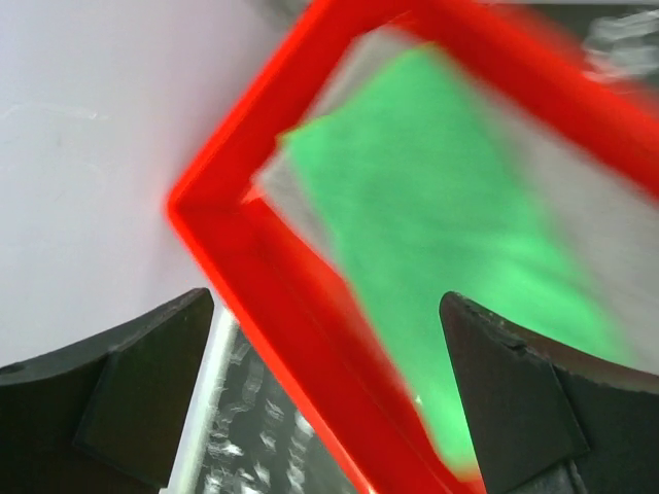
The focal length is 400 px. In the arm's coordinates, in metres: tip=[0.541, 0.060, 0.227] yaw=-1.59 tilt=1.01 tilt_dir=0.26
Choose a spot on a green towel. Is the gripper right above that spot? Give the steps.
Green towel: at (428, 213)
Spot straight below the gripper: (422, 294)
Gap right in the image ≈ 0.006 m
Gap up in the image ≈ 0.065 m
Image right, in the arm's axes = (cos(yaw), sin(yaw)) = (cos(-1.59), sin(-1.59)) = (-0.019, -1.000)
Image up, in the arm's axes = (-sin(yaw), cos(yaw)) = (1.000, -0.019)
Move = gap right × image right + gap up × image up = 0.006 × (-0.019, -1.000) + 0.065 × (1.000, -0.019) = (0.065, -0.007) m
Target = tip + move = (0.541, 0.060) + (0.065, -0.007) = (0.606, 0.053) m
Distance to move = √(0.065² + (-0.007)²) = 0.065 m
Lined up (within 0.02 m)? 0.065 ≥ 0.02, so no
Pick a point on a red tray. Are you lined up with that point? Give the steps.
Red tray: at (296, 309)
Spot straight below the gripper: (422, 294)
Gap right in the image ≈ -0.119 m
Gap up in the image ≈ -0.015 m
Image right, in the arm's axes = (cos(yaw), sin(yaw)) = (cos(-1.59), sin(-1.59)) = (-0.019, -1.000)
Image up, in the arm's axes = (-sin(yaw), cos(yaw)) = (1.000, -0.019)
Move = gap right × image right + gap up × image up = -0.119 × (-0.019, -1.000) + (-0.015) × (1.000, -0.019) = (-0.013, 0.119) m
Target = tip + move = (0.541, 0.060) + (-0.013, 0.119) = (0.528, 0.179) m
Distance to move = √((-0.013)² + 0.119²) = 0.120 m
Lined up (within 0.02 m)? 0.120 ≥ 0.02, so no
